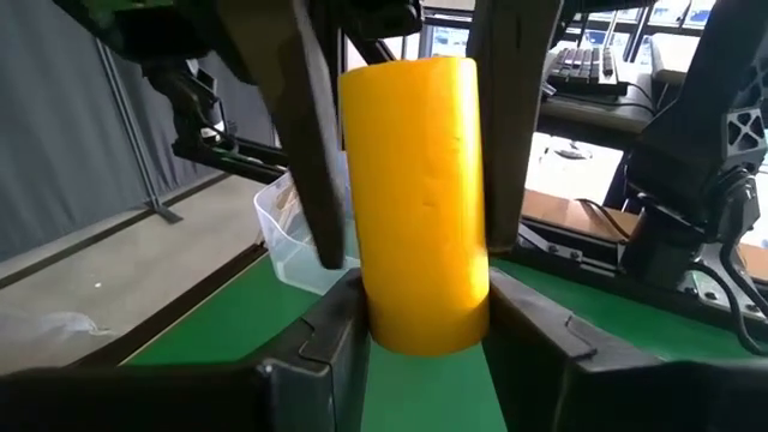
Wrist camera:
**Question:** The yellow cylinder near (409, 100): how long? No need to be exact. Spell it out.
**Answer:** Two inches

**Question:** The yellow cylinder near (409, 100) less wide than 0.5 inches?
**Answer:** No

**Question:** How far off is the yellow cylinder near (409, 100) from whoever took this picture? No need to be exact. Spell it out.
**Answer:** Three inches

